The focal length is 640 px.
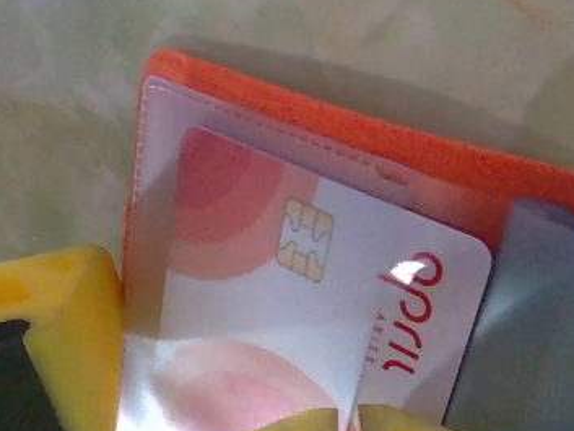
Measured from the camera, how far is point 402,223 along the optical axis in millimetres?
90

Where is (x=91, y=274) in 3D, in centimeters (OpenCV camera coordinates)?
(-3.5, 1.0, 11.7)

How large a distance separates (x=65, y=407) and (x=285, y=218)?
0.145 feet

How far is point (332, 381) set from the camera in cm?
10.4

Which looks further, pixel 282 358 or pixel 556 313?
pixel 282 358

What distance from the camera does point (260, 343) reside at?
112mm

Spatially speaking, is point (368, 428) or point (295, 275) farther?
point (295, 275)

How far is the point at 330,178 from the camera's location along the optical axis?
0.096 m

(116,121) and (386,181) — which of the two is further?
(116,121)

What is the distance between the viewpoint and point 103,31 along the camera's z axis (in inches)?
4.88

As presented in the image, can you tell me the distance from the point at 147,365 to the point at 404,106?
7.7 cm

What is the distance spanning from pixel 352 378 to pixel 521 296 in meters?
0.032

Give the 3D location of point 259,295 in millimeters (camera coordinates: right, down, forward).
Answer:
(-5, 13, 109)

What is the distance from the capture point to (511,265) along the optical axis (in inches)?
3.25

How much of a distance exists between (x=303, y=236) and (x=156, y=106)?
37mm

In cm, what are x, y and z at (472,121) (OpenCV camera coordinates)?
(2.5, -1.3, 8.5)

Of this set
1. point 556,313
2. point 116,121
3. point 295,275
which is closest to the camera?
point 556,313

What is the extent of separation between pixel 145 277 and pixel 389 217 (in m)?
0.056

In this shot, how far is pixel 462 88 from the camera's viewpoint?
0.084 meters

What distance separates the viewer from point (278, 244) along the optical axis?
0.104 metres

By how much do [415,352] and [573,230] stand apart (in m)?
0.030

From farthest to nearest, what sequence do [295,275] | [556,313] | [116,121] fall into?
1. [116,121]
2. [295,275]
3. [556,313]

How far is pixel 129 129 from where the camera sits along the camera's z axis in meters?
0.125
